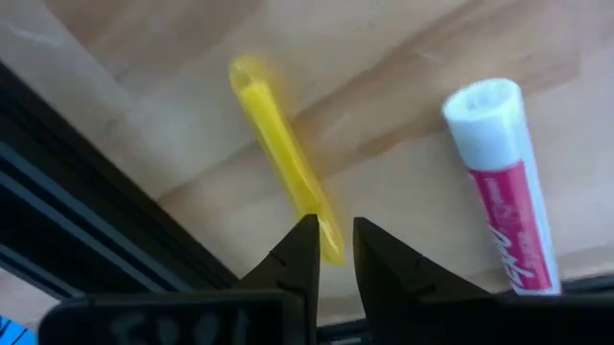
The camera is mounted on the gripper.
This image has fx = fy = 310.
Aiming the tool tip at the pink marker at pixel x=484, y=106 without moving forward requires 0.04m to the right and 0.04m up.
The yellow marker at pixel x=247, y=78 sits 0.06m from the gripper's fingertips.
